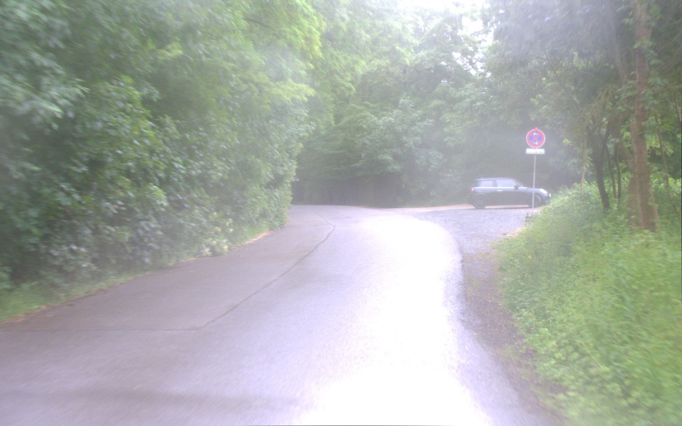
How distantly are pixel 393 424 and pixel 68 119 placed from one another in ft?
22.2

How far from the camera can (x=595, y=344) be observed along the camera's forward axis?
11759mm

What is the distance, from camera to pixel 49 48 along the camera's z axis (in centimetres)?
1520

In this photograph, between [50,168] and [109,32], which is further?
[109,32]

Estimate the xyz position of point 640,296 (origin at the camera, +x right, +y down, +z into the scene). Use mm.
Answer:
(2850, 824, 11472)

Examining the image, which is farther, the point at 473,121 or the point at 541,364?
the point at 473,121

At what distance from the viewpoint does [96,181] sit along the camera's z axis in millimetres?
17708

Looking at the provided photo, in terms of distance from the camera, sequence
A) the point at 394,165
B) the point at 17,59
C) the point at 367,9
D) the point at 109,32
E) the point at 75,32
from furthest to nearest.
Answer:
the point at 394,165 > the point at 367,9 > the point at 109,32 > the point at 75,32 > the point at 17,59

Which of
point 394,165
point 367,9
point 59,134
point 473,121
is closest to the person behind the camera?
point 59,134

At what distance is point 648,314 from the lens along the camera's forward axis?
1177 cm

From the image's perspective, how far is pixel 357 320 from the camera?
14.8 metres

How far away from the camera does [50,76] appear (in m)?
14.3

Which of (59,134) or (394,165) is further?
(394,165)

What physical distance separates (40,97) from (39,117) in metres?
0.32

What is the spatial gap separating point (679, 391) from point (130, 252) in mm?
14681

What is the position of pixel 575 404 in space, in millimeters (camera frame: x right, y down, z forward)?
(2027, 1668, 10417)

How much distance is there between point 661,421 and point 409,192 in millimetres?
65074

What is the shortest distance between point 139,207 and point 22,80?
5561mm

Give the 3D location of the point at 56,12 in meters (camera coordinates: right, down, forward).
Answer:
(-2.95, -2.04, 12.71)

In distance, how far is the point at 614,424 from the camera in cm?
982

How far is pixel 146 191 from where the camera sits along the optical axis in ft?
64.9

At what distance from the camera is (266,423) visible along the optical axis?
8397 millimetres

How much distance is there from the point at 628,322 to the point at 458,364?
1.85m
